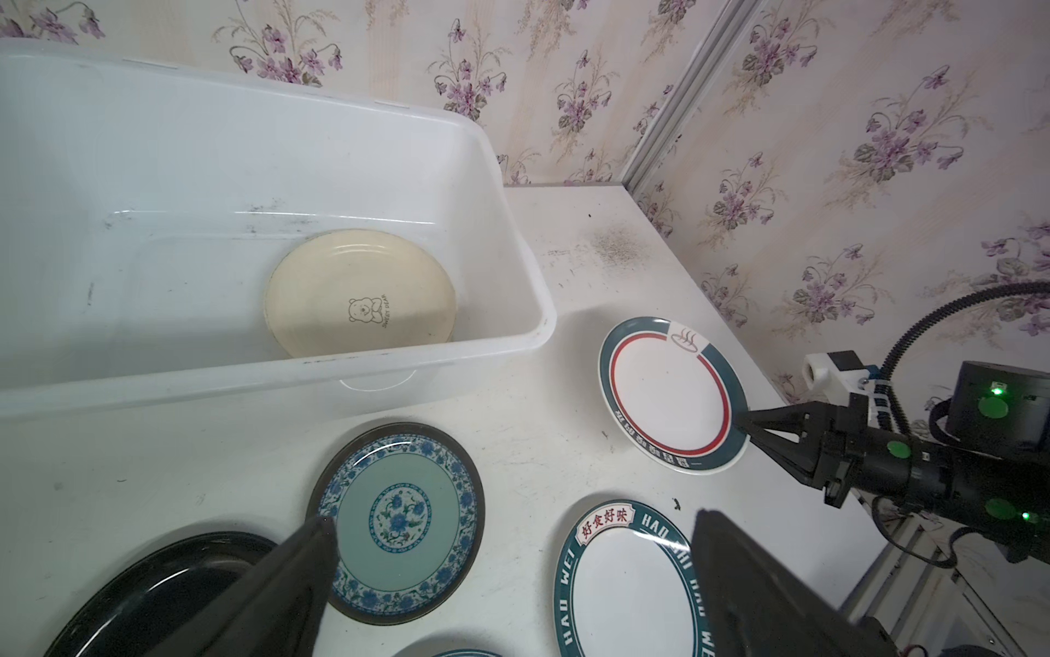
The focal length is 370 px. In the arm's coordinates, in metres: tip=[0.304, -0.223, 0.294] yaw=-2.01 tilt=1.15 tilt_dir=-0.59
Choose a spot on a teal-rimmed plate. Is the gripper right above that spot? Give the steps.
Teal-rimmed plate: pixel (672, 393)
Going straight down, the gripper lands at: (413, 598)
Gap right in the image ≈ 0.273 m
Gap up in the image ≈ 0.193 m
Image right, in the arm's axes = (cos(yaw), sin(yaw)) = (cos(-2.01), sin(-2.01)) = (-0.425, -0.905)
Image up, in the arm's axes = (-sin(yaw), cos(yaw)) = (0.905, -0.425)
Move = gap right × image right + gap up × image up = 0.273 × (-0.425, -0.905) + 0.193 × (0.905, -0.425) = (0.059, -0.329) m
Goal = tip + move = (0.304, -0.223) + (0.059, -0.329) = (0.363, -0.552) m
Length of the move = √(0.059² + (-0.329)²) = 0.334 m
Lined up (within 0.02 m)? 0.334 ≥ 0.02, so no
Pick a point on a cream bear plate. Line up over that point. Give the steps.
Cream bear plate: pixel (359, 293)
Going straight down, the gripper lands at: (413, 598)
Gap right in the image ≈ -0.108 m
Gap up in the image ≈ 0.265 m
Image right, in the arm's axes = (cos(yaw), sin(yaw)) = (cos(-2.01), sin(-2.01)) = (-0.425, -0.905)
Image up, in the arm's axes = (-sin(yaw), cos(yaw)) = (0.905, -0.425)
Move = gap right × image right + gap up × image up = -0.108 × (-0.425, -0.905) + 0.265 × (0.905, -0.425) = (0.286, -0.015) m
Goal = tip + move = (0.304, -0.223) + (0.286, -0.015) = (0.590, -0.238) m
Length of the move = √(0.286² + (-0.015)²) = 0.286 m
Lined up already (within 0.02 m)? 0.286 ≥ 0.02, so no
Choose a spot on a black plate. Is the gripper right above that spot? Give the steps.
Black plate: pixel (155, 596)
Going straight down, the gripper lands at: (413, 598)
Gap right in the image ≈ -0.173 m
Gap up in the image ≈ -0.003 m
Image right, in the arm's axes = (cos(yaw), sin(yaw)) = (cos(-2.01), sin(-2.01)) = (-0.425, -0.905)
Image up, in the arm's axes = (-sin(yaw), cos(yaw)) = (0.905, -0.425)
Move = gap right × image right + gap up × image up = -0.173 × (-0.425, -0.905) + (-0.003) × (0.905, -0.425) = (0.071, 0.158) m
Goal = tip + move = (0.304, -0.223) + (0.071, 0.158) = (0.375, -0.065) m
Length of the move = √(0.071² + 0.158²) = 0.173 m
Lined up (within 0.02 m)? 0.173 ≥ 0.02, so no
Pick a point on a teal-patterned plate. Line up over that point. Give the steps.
Teal-patterned plate: pixel (399, 491)
Going straight down, the gripper lands at: (413, 598)
Gap right in the image ≈ -0.025 m
Gap up in the image ≈ 0.077 m
Image right, in the arm's axes = (cos(yaw), sin(yaw)) = (cos(-2.01), sin(-2.01)) = (-0.425, -0.905)
Image up, in the arm's axes = (-sin(yaw), cos(yaw)) = (0.905, -0.425)
Move = gap right × image right + gap up × image up = -0.025 × (-0.425, -0.905) + 0.077 × (0.905, -0.425) = (0.080, -0.010) m
Goal = tip + move = (0.304, -0.223) + (0.080, -0.010) = (0.384, -0.233) m
Length of the move = √(0.080² + (-0.010)²) = 0.081 m
Lined up already (within 0.02 m)? 0.081 ≥ 0.02, so no
